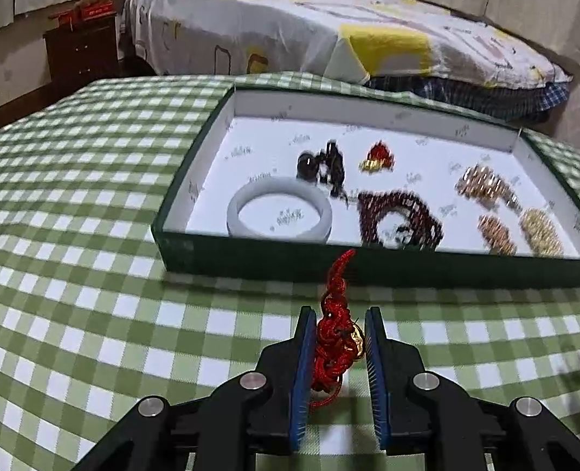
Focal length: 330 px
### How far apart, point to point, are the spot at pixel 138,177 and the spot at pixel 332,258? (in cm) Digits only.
17.5

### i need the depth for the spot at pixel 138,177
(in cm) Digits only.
24.8

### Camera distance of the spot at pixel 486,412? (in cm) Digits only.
6.3

